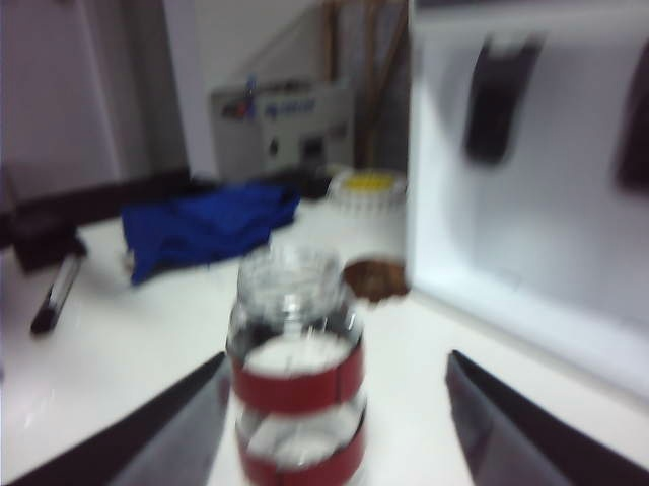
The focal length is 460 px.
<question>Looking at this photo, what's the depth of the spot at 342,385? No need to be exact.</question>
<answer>8 inches.</answer>
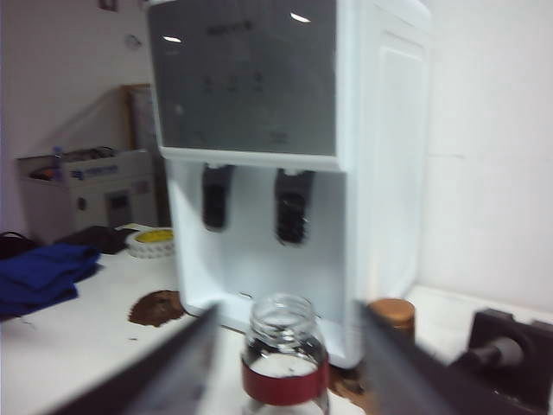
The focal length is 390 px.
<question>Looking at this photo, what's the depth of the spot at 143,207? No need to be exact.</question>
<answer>77 inches.</answer>
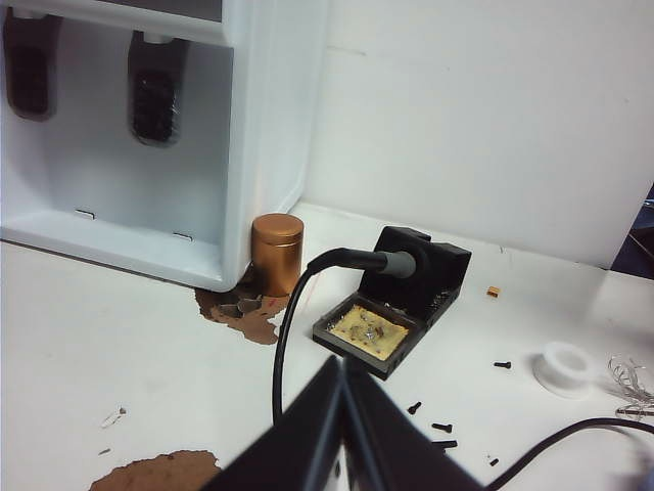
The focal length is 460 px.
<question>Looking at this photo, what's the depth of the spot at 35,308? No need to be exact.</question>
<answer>14 inches.</answer>
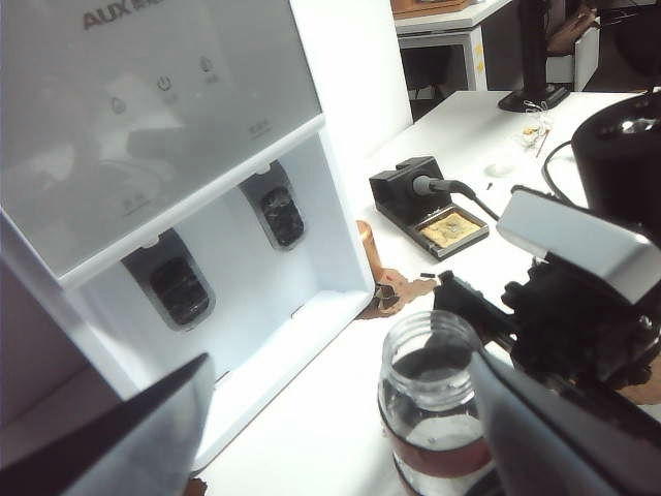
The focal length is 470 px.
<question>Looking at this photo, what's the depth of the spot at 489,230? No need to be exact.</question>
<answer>21 inches.</answer>
